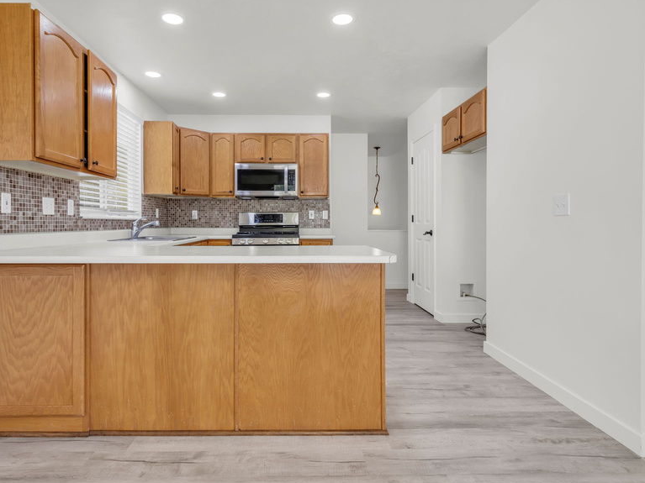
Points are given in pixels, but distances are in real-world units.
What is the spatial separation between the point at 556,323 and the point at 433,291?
210cm

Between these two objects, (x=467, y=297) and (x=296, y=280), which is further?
(x=467, y=297)

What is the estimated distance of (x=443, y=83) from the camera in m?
4.01

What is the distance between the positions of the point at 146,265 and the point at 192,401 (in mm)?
680

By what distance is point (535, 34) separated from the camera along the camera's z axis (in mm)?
2573

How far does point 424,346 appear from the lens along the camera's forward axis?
3.48m

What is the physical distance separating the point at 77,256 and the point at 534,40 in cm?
290

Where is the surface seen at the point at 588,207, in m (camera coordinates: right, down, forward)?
(1.37, -0.18, 2.17)

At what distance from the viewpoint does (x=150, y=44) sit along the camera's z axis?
2.90 metres

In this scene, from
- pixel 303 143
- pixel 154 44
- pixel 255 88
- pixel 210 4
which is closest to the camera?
pixel 210 4

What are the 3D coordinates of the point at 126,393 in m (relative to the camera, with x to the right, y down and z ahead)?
(-0.94, 0.72, 1.86)

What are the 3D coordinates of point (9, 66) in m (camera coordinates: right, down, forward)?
(-1.51, -0.84, 1.79)

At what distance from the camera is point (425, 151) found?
4.69m

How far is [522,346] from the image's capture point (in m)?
2.81

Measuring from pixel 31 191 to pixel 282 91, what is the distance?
2.58m

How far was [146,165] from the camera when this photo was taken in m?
4.23

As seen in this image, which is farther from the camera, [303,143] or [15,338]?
[303,143]

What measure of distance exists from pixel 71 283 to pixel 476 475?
6.33 feet

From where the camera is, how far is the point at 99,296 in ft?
6.02

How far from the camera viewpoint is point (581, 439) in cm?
200

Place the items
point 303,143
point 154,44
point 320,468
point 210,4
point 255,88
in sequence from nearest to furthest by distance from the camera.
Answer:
1. point 320,468
2. point 210,4
3. point 154,44
4. point 255,88
5. point 303,143

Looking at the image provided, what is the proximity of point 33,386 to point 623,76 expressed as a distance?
3.09 metres
